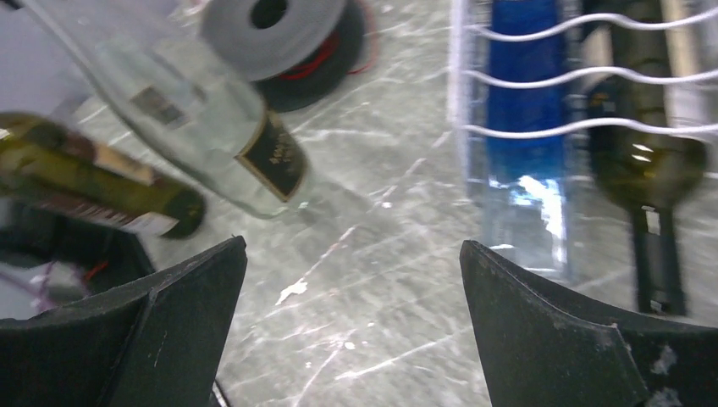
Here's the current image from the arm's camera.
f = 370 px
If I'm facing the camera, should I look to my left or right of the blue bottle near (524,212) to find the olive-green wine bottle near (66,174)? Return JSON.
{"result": "right"}
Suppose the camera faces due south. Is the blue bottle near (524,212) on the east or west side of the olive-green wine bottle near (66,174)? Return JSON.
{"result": "west"}
